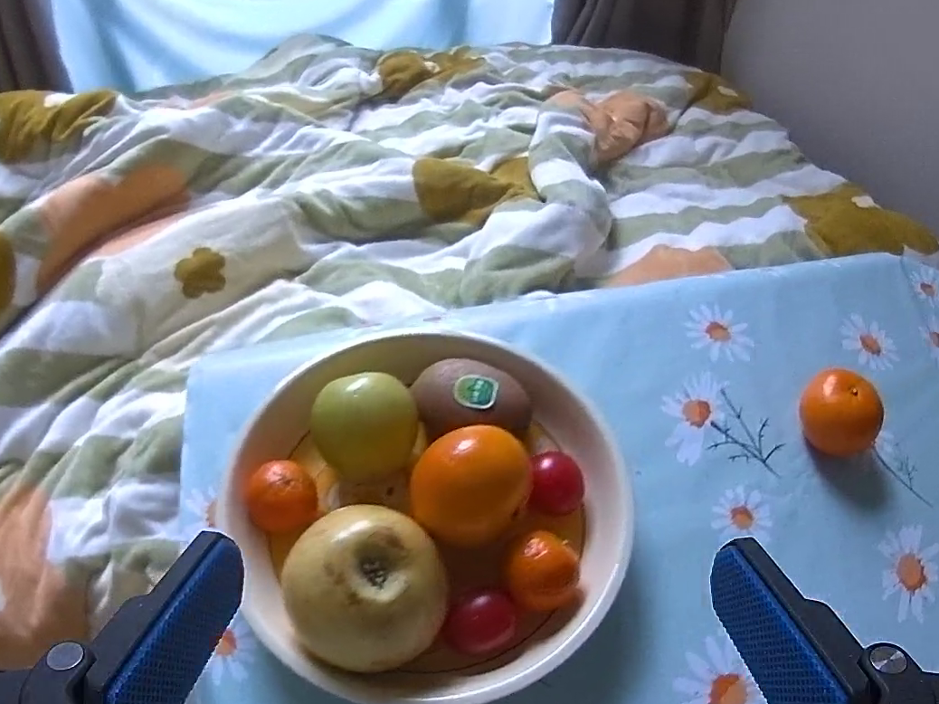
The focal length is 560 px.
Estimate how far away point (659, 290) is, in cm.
39.5
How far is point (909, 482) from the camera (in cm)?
29.6
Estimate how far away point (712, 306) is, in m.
0.39
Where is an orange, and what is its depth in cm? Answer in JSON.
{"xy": [471, 480], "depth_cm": 23.2}
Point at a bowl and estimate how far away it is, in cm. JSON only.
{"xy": [441, 680], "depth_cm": 21.5}
